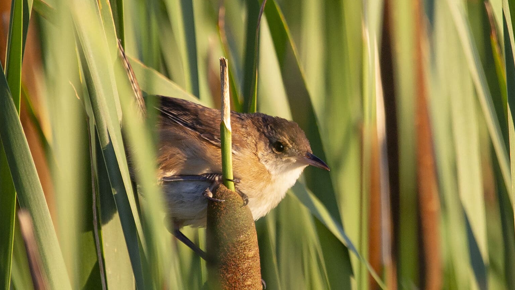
### Depth estimate for the marsh wren, please. Measure in centimetres. Answer in a sentence.
Relative to the camera, the marsh wren sits at a depth of 50 centimeters.

### Along the viewing direction, how far away is the brown plant spike at pixel (x=427, y=199), in centimetres? Answer in a sentence.
The distance between the lens and the brown plant spike at pixel (x=427, y=199) is 47 centimeters.

### From where the camera stands, is the spot at (x=456, y=155) or the spot at (x=207, y=145) closer? Answer in a sentence.
For the spot at (x=456, y=155) versus the spot at (x=207, y=145), closer to the camera is the spot at (x=456, y=155).

### From where this photo was taken, how far away is the spot at (x=300, y=271), in centimetres? Answer in a sentence.
Looking through the camera, the spot at (x=300, y=271) is about 41 centimeters away.

### Quick check: how far is the spot at (x=300, y=271) from the marsh wren at pixel (x=201, y=158), in centimetres? Answer in a sentence.
The estimated distance from the marsh wren at pixel (x=201, y=158) to the spot at (x=300, y=271) is 11 centimeters.

### How long would a straight line from the spot at (x=335, y=191) to the brown plant spike at pixel (x=427, y=199) be, in centimetres? Answer in a sentence.
The estimated distance from the brown plant spike at pixel (x=427, y=199) to the spot at (x=335, y=191) is 8 centimeters.

